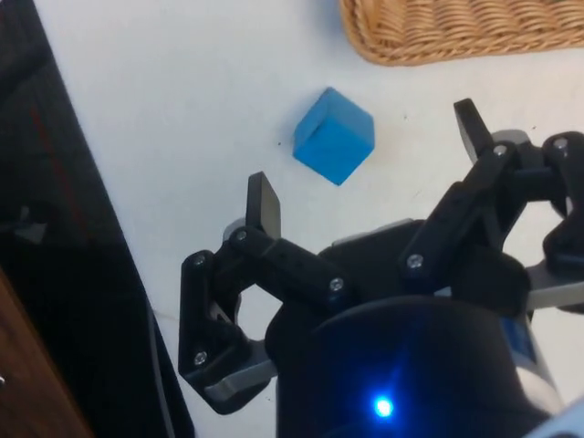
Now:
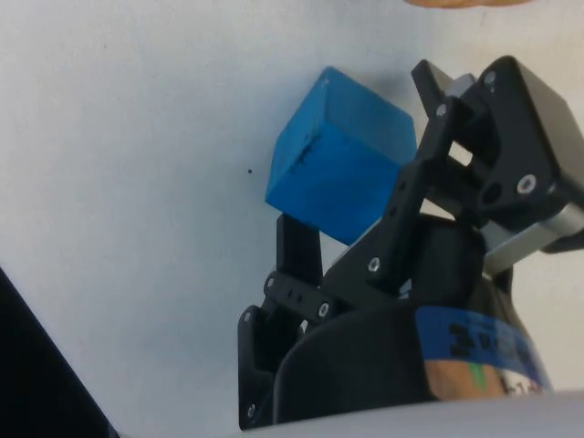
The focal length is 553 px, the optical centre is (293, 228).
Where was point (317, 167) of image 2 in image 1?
[322, 138]
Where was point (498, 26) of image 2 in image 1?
[419, 72]
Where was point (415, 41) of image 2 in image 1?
[377, 77]
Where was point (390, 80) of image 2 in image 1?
[362, 96]
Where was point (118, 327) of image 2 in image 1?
[178, 245]
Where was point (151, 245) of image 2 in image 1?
[212, 188]
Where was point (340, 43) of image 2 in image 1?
[337, 74]
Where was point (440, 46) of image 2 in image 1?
[389, 80]
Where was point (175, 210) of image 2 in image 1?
[231, 165]
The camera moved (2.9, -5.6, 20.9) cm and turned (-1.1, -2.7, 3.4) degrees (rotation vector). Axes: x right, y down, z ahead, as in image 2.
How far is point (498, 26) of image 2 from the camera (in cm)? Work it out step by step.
Same point in image 1: (419, 72)
Lens distortion: small
Without the rotation = (419, 72) rotated by (1.1, 2.7, -3.4) degrees = (438, 50)
Shift in x = 438 − 498 = -60 px
Pixels from centre = 438 − 293 = 145 px
Depth = (focal length × move right − pixels from centre × move ahead) / shift = (553 × 2.9 − 145 × 20.9) / (-60) = (1603.7 − 3030.5) / (-60) = -1426.8 / (-60) = 23.8 cm
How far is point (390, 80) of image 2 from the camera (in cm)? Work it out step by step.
Same point in image 1: (362, 96)
Lens distortion: small
Without the rotation = (362, 96) rotated by (1.1, 2.7, -3.4) degrees = (381, 79)
Shift in x = 381 − 390 = -9 px, too small to triangulate
Depth ≈ 25.5 cm
